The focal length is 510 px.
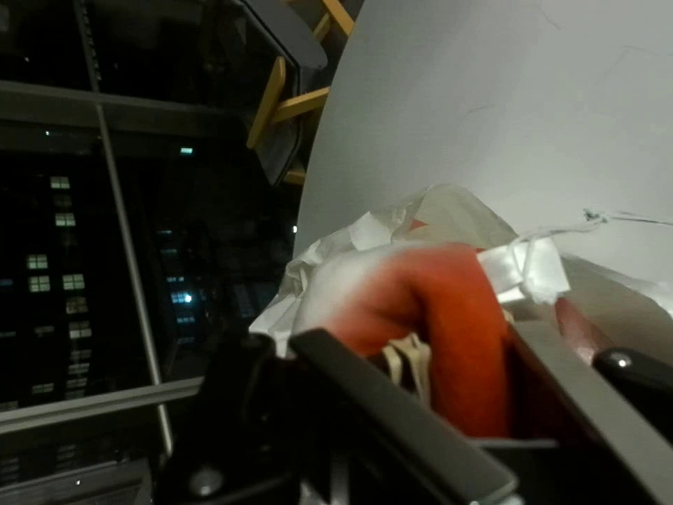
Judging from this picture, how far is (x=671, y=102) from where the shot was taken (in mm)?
245

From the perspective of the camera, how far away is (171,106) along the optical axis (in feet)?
8.293

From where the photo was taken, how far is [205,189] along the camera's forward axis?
107.12 inches

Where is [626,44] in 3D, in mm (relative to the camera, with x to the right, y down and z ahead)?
(152, -109, 262)

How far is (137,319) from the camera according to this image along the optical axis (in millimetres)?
1895

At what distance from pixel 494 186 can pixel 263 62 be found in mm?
1828

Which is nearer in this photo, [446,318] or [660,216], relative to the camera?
[446,318]

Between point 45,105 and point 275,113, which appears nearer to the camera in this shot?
point 275,113

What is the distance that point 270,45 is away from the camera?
1.727m

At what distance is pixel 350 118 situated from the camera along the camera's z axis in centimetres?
47.5

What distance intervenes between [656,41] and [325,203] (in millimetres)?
323

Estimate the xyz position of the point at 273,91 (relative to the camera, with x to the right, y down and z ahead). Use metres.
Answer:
(-0.205, -0.532, 1.717)

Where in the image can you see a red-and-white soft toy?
(469, 316)

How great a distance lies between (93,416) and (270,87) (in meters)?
1.136

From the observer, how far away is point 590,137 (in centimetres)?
28.1

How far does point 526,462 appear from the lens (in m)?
0.078

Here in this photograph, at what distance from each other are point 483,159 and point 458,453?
29.5 centimetres

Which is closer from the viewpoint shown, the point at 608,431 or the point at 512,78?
the point at 608,431
